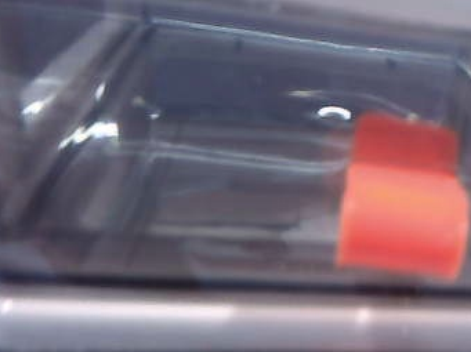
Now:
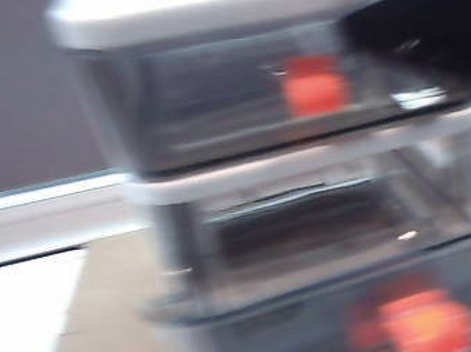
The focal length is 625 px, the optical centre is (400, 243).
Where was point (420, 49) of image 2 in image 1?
moved
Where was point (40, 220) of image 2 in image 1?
out of view
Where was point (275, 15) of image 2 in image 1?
out of view
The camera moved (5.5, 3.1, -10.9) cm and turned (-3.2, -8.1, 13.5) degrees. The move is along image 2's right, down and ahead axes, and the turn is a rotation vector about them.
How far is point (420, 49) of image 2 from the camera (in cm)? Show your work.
Same point in image 1: it moved, so can't triangulate
Estimated depth ≈ 18.9 cm
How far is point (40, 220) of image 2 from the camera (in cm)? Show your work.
Same point in image 1: out of view, so can't triangulate
Estimated depth ≈ 67.0 cm
